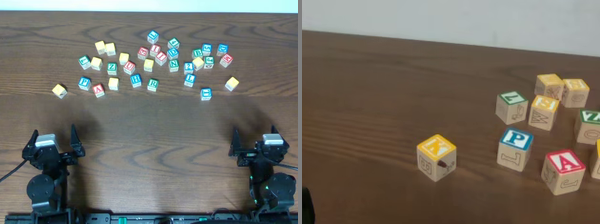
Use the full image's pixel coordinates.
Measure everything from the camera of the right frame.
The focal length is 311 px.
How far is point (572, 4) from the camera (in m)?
0.555
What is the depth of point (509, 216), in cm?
28.3
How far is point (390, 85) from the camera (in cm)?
48.0
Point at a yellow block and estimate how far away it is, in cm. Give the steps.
Location: (436, 156)
Edge pixels: (418, 169), (455, 144)
Apparent span = sqrt((455 - 418)^2 + (169 - 144)^2) = 45 px
Actual span: about 4.7 cm
Depth = focal length * actual span / apparent span = 311 * 4.7 / 45 = 32.5 cm
